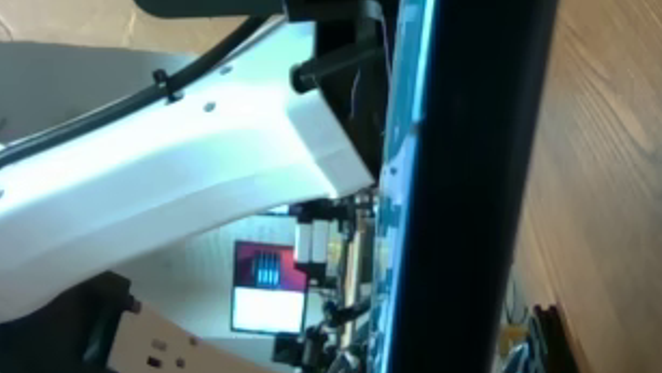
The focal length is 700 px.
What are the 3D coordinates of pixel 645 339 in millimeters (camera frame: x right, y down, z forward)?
(202, 99, 435)

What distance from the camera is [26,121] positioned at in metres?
3.87

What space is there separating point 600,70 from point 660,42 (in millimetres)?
95

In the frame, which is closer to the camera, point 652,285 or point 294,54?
point 294,54

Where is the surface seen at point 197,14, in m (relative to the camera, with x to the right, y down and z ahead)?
(-0.043, -0.057, 0.234)

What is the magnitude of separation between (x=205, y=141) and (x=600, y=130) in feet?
1.18

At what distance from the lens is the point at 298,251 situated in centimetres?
347.6

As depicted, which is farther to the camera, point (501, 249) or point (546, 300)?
point (546, 300)

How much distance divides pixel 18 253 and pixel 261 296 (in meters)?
3.62

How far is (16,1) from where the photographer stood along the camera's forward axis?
0.90m

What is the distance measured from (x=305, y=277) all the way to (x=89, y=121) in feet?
11.45

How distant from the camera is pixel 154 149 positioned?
269 millimetres

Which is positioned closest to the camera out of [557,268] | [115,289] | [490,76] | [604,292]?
[490,76]

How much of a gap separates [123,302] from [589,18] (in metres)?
0.41

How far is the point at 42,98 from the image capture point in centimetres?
380.1

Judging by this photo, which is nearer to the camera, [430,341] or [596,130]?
[430,341]

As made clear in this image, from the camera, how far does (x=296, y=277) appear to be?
385.1cm

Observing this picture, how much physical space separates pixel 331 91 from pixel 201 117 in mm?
52

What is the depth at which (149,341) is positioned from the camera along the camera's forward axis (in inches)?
15.03

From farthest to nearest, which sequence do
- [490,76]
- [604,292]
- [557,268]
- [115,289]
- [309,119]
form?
[557,268] → [604,292] → [115,289] → [309,119] → [490,76]

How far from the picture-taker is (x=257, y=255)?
12.651ft

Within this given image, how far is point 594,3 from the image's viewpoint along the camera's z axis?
54.2 centimetres

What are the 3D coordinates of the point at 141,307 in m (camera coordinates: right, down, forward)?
(-0.097, 0.062, 0.388)
